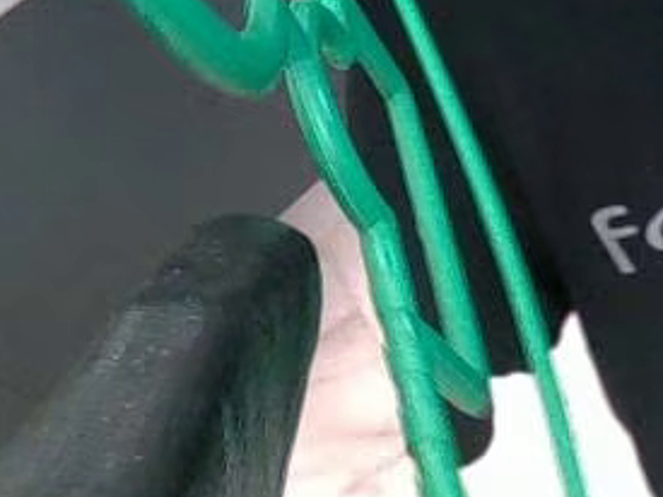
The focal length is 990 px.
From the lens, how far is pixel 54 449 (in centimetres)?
6.7

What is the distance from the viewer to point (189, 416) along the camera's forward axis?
69mm

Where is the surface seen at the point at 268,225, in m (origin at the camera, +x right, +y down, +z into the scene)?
(-0.006, -0.002, 0.098)

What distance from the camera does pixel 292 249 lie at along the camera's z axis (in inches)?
3.75

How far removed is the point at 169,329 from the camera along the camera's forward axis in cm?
7.6

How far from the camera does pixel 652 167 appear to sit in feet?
1.08

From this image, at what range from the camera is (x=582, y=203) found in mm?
355

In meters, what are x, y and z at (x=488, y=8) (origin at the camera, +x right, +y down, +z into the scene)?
(0.045, -0.069, 0.278)

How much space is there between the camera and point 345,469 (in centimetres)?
101.0

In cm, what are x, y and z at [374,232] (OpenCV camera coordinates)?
(0.6, -0.2, 13.0)

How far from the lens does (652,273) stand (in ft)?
1.26

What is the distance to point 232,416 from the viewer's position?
0.241ft
